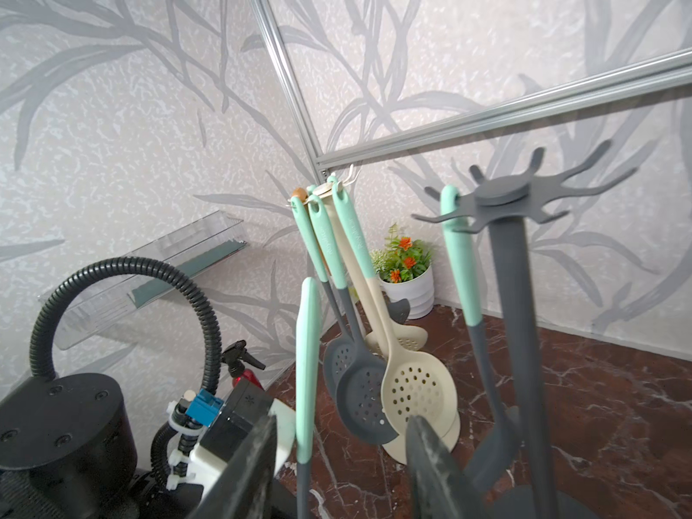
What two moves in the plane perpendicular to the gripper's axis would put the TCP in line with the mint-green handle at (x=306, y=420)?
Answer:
Move the gripper 0.8 in left and 2.6 in down.
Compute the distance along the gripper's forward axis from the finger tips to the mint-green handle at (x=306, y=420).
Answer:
Approximately 2.0 in.
